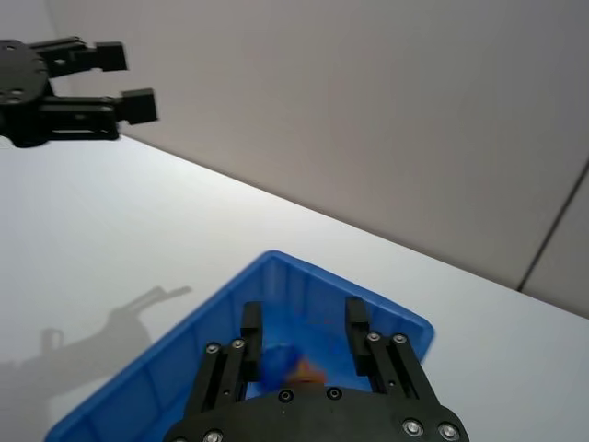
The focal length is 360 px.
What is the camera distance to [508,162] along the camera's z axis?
1.283 feet

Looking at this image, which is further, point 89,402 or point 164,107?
point 164,107

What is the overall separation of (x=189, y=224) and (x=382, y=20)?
358 mm

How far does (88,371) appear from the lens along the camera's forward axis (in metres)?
0.349

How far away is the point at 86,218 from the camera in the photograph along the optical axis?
523mm

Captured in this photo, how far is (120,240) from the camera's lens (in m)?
0.491

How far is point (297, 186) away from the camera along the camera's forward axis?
57.2 centimetres

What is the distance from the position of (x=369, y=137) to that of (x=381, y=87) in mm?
63

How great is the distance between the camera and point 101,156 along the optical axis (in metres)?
0.661

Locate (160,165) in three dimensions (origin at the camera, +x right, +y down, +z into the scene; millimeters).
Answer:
(-235, -100, 645)

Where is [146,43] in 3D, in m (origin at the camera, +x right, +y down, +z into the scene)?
(-0.247, -0.302, 0.610)

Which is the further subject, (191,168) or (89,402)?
(191,168)

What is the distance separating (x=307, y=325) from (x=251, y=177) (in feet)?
1.027

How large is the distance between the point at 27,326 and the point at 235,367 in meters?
0.365

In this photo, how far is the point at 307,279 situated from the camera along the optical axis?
353 mm

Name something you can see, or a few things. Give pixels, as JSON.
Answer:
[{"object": "brown doll", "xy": [308, 373]}]

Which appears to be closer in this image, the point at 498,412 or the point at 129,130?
the point at 498,412

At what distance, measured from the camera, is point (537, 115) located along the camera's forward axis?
357 mm
